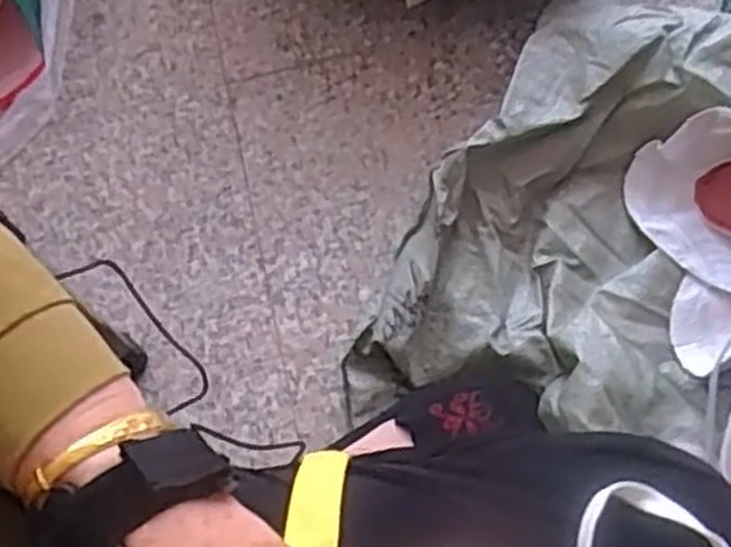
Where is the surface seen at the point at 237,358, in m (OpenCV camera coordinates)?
(-0.108, 0.073, 0.776)

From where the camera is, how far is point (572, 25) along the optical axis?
765 millimetres

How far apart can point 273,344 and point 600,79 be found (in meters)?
0.355

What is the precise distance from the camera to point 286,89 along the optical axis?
859 mm

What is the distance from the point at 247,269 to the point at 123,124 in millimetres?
192

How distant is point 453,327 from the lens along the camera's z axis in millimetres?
734

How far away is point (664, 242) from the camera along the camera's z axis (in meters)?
0.742

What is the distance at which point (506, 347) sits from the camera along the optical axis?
0.720 m

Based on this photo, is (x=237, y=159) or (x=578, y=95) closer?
(x=578, y=95)

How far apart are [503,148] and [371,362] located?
208 mm

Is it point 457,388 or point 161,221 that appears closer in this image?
point 457,388

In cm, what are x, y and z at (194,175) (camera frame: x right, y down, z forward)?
(-15.5, -8.9, 84.5)

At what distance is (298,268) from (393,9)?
27.0cm

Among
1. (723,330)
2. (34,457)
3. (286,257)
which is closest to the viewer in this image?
(34,457)

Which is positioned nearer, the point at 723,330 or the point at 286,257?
the point at 723,330

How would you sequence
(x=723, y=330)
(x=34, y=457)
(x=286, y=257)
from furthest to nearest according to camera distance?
(x=286, y=257)
(x=723, y=330)
(x=34, y=457)

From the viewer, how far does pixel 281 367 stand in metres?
0.769

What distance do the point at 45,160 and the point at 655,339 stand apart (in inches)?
22.38

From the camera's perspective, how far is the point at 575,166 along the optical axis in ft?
2.540

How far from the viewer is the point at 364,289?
2.568 ft

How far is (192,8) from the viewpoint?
899mm

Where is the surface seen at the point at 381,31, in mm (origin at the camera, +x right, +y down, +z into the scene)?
(16, -230, 869)

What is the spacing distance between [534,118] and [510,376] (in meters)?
0.214
